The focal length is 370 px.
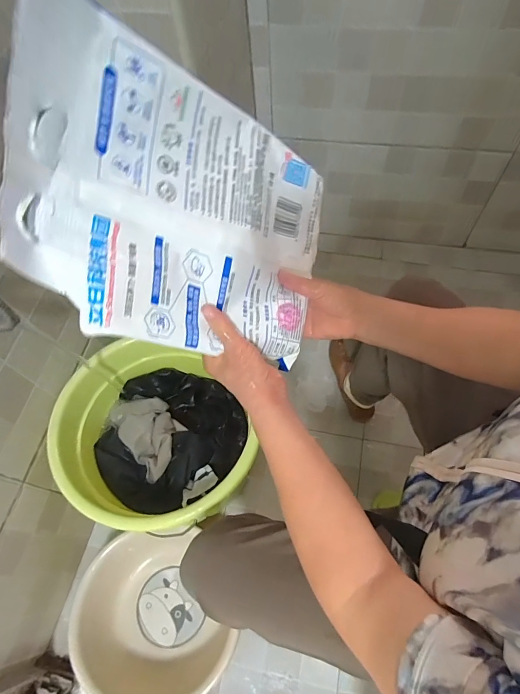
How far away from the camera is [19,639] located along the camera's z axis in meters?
0.62

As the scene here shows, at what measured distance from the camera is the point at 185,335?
0.39 meters

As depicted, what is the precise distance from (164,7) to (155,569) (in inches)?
38.14

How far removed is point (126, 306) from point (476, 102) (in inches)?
38.59

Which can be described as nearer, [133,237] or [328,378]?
[133,237]

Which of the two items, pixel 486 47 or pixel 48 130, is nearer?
pixel 48 130

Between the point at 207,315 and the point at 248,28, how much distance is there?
0.81 metres

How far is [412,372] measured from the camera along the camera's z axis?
1.848ft

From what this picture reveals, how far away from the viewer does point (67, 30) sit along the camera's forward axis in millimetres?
325

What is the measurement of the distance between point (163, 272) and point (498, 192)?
3.567 feet

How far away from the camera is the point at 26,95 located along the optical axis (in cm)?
31.4

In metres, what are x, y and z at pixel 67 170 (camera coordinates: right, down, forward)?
(-0.164, -0.145, 0.345)

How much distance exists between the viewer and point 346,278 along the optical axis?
1205 millimetres

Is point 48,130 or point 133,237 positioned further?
point 133,237

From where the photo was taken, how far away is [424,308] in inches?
17.31

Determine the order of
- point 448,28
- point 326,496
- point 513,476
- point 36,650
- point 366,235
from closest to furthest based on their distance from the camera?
point 513,476 < point 326,496 < point 36,650 < point 448,28 < point 366,235

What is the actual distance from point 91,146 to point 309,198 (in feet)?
0.80

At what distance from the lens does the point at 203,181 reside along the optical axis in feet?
1.35

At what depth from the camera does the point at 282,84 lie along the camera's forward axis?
95.9 cm

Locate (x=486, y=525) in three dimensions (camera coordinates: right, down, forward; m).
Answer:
(0.165, 0.132, 0.246)

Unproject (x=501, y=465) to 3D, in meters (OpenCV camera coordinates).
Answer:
(0.194, 0.097, 0.278)

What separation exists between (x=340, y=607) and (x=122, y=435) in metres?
0.54

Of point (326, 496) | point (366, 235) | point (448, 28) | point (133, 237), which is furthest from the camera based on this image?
point (366, 235)
